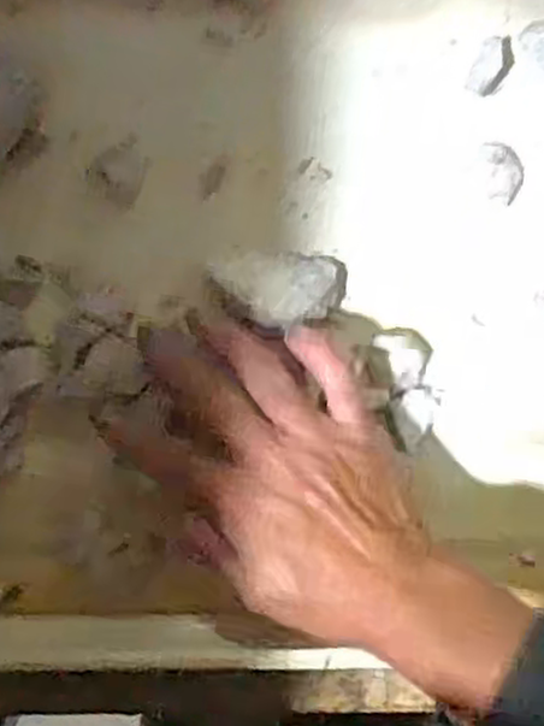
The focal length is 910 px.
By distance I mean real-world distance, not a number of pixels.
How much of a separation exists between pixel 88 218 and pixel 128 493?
0.420 feet

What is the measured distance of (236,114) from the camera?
420 millimetres

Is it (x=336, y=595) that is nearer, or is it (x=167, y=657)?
(x=336, y=595)

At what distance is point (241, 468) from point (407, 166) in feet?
0.531

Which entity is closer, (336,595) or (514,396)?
(336,595)

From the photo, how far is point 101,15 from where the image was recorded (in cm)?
40.4

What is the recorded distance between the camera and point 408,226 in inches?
16.81

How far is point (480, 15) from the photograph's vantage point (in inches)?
16.50

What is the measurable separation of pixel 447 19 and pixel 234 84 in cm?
10.4

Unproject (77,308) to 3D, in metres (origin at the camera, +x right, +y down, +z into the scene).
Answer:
(-0.090, -0.025, 0.416)

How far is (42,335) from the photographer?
0.414 meters

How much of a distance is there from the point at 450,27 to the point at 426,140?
2.09 inches

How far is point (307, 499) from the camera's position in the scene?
1.243 ft

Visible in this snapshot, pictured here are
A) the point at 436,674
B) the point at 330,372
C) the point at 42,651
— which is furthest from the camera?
the point at 42,651

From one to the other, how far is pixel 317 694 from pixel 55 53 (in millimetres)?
335

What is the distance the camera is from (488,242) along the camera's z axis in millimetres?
429

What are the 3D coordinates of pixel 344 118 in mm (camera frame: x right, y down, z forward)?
(34, -114, 420)

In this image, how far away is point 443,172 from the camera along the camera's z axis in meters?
0.425

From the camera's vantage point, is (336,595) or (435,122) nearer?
(336,595)

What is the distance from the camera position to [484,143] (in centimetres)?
42.4

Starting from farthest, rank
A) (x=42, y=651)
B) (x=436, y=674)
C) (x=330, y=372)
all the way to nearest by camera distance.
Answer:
1. (x=42, y=651)
2. (x=330, y=372)
3. (x=436, y=674)

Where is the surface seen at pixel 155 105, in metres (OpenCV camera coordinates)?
(-0.054, -0.119, 0.415)

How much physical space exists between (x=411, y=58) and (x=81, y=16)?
5.98 inches
